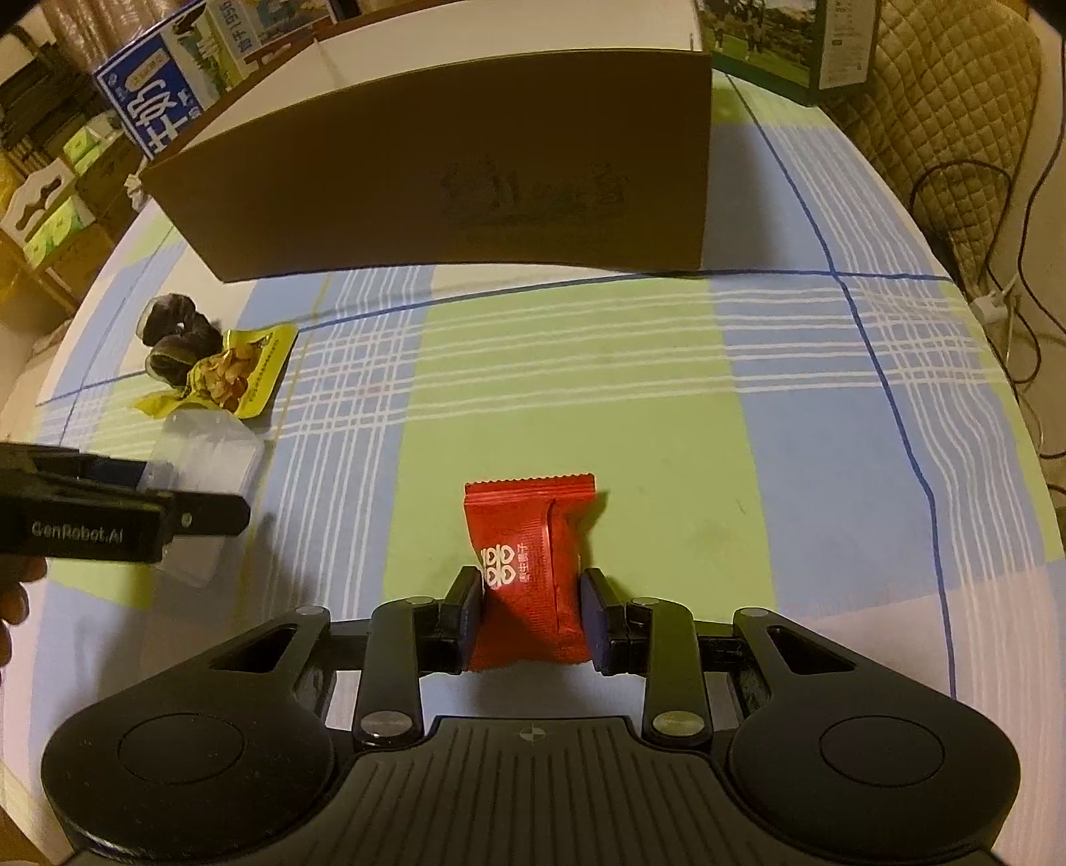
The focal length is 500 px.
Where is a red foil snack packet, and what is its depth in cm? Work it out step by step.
Location: (524, 536)
Edge pixels: (529, 479), (535, 659)
Size in the image = √((535 − 529)² + (659 − 479)²) = 180 px
True size ≈ 5.5 cm
Depth = focal length × true size / size in the image = 500 × 5.5 / 180 = 15.3 cm
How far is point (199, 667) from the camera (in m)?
0.060
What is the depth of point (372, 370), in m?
0.241
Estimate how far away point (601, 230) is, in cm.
21.9
